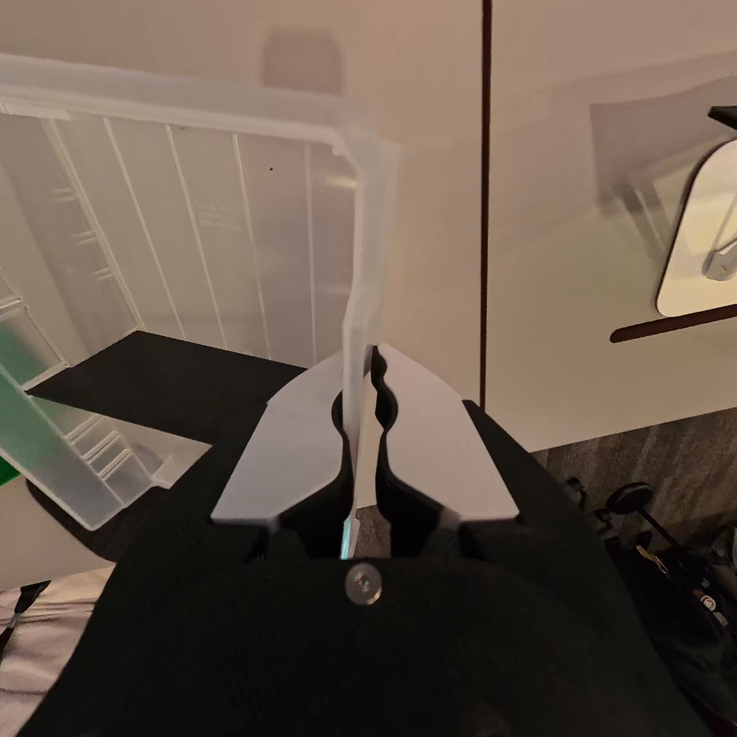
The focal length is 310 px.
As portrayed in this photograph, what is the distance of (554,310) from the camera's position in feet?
1.115

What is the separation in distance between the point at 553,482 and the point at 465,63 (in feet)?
0.874

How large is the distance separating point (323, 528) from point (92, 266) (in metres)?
0.219

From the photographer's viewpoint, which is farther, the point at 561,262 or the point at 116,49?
the point at 561,262

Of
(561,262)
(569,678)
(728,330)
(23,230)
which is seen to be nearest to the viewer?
(569,678)

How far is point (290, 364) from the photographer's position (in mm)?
184

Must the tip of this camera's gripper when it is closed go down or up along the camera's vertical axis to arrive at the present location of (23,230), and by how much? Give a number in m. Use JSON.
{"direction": "up", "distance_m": 0.070}

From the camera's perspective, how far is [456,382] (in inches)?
13.14

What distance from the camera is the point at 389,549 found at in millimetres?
1632

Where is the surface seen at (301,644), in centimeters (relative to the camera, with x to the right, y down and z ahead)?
(-0.9, 3.9, 4.4)

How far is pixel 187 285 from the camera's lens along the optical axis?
18.6 centimetres

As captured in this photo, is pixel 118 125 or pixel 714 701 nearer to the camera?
pixel 118 125

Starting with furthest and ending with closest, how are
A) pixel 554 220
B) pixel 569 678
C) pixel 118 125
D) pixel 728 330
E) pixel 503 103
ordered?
pixel 728 330 > pixel 554 220 > pixel 503 103 > pixel 118 125 > pixel 569 678

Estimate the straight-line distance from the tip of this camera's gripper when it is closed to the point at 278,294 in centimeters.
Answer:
6.9

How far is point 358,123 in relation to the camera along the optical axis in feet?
0.693

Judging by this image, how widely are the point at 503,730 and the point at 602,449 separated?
6.192 feet

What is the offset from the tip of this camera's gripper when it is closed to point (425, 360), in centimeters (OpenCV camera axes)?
(5.9, -0.1, 17.1)

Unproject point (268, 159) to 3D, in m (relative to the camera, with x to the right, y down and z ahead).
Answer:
(-0.045, -0.093, 0.138)

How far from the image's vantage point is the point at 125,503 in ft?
0.765

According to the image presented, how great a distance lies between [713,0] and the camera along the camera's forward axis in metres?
0.229

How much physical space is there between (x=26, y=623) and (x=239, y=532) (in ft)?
1.979

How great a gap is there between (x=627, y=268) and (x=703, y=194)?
83 mm

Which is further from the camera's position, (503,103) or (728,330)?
(728,330)

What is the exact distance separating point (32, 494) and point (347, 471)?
1.399 feet

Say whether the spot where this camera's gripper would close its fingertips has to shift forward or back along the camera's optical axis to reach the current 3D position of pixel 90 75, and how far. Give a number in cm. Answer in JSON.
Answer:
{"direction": "back", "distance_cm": 4.0}

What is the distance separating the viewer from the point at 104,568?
1.455 feet

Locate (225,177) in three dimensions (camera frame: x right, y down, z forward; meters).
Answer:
(-0.068, -0.090, 0.146)
